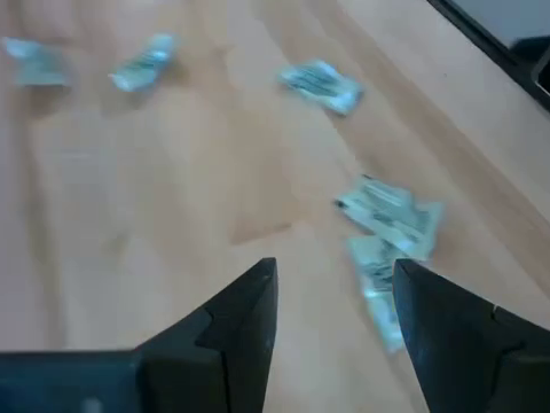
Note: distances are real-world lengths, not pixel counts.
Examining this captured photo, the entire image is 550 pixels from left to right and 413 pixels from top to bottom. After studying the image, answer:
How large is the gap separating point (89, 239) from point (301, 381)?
13.5cm

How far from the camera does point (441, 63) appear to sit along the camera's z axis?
26.8 centimetres

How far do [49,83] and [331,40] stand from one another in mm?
204

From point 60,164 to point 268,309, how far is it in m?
0.20

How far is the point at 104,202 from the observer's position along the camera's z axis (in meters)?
0.22

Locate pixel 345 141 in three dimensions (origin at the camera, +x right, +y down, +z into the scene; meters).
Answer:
(0.045, -0.041, 0.234)

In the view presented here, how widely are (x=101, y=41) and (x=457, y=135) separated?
0.27m

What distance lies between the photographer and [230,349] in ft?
0.20

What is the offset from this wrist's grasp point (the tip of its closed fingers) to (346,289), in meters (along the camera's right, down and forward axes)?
(0.018, 0.022, 0.078)

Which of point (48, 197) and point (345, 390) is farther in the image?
point (48, 197)

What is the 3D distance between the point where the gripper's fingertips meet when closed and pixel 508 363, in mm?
58

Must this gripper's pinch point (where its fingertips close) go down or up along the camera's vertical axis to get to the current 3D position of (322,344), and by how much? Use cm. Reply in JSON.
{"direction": "down", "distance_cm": 4.5}

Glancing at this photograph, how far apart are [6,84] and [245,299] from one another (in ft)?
0.94

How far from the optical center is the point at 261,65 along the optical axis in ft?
0.90

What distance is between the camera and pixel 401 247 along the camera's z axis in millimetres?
190

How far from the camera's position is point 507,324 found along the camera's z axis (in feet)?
0.21

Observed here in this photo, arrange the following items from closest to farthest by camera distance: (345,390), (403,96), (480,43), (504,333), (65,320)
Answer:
(504,333)
(345,390)
(65,320)
(403,96)
(480,43)

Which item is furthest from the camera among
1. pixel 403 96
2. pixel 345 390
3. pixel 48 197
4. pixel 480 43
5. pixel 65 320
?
pixel 480 43

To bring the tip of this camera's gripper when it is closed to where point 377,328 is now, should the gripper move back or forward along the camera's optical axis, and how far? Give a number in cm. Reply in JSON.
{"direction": "forward", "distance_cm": 6.7}

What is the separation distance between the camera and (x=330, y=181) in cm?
21.9

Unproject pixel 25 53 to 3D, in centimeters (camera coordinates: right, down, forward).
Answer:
(-17.7, -10.9, 27.8)

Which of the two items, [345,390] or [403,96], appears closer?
[345,390]

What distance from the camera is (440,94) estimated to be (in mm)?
252

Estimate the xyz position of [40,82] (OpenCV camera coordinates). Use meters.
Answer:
(-0.159, -0.085, 0.264)

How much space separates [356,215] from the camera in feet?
0.66

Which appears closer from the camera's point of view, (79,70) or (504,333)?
(504,333)
